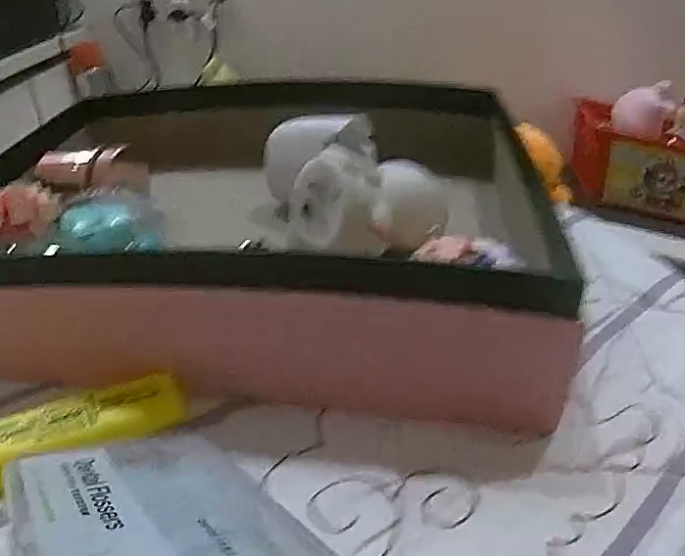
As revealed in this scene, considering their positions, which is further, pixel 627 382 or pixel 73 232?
pixel 73 232

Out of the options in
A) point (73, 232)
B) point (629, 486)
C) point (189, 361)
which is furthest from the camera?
point (73, 232)

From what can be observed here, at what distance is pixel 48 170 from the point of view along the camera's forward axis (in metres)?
0.307

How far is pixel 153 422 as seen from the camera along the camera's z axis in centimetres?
18.8

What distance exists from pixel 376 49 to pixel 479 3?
253 mm

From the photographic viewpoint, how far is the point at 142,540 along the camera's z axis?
0.091 meters

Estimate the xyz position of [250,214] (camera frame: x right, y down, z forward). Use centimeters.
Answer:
(-4.9, -3.5, 32.9)

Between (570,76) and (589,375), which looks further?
(570,76)

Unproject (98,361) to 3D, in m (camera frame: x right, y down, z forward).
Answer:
(-0.088, 0.029, 0.206)

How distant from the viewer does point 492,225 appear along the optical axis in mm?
314

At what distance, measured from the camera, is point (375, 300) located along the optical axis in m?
0.179

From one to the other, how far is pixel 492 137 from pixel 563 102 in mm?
1020

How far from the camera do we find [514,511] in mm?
166

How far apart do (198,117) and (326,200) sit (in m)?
0.180

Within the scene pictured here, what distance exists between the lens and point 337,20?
1.242 m

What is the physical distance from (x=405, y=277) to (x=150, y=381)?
0.311 feet

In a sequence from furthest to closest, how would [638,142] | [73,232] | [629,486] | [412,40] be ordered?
[412,40]
[638,142]
[73,232]
[629,486]

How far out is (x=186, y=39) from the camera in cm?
128.8

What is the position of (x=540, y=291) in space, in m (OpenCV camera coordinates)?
(0.058, 0.001, 0.171)

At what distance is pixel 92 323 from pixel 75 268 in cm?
2.2

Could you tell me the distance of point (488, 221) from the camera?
31.9 centimetres

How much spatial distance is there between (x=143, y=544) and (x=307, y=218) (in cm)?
18.2
